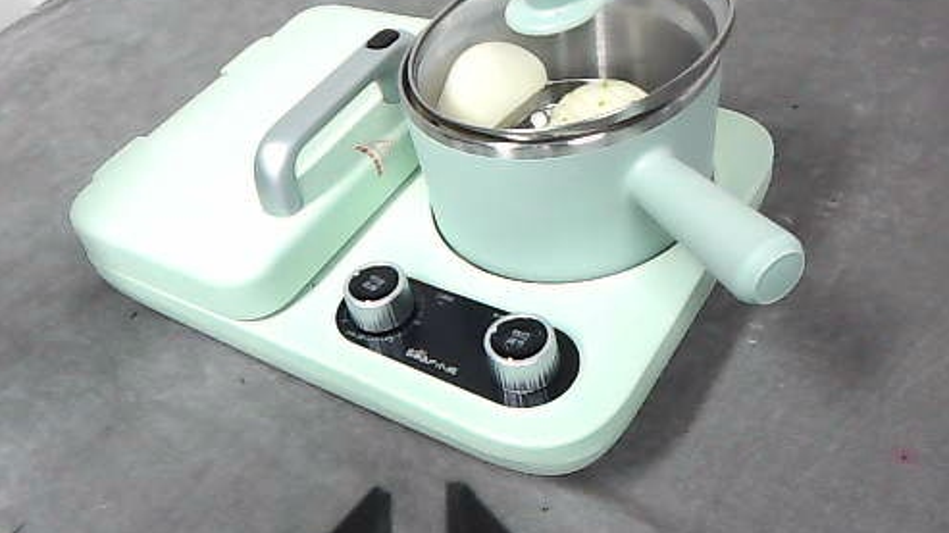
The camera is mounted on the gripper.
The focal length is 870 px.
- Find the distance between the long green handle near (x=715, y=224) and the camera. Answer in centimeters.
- 35.2 cm, roughly.
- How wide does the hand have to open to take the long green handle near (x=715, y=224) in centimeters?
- Best guess: 2.9 cm.
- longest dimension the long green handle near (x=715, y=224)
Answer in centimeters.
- Probably 8.7 cm.
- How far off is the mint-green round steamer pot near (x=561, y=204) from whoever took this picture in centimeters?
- Approximately 39.8 cm.
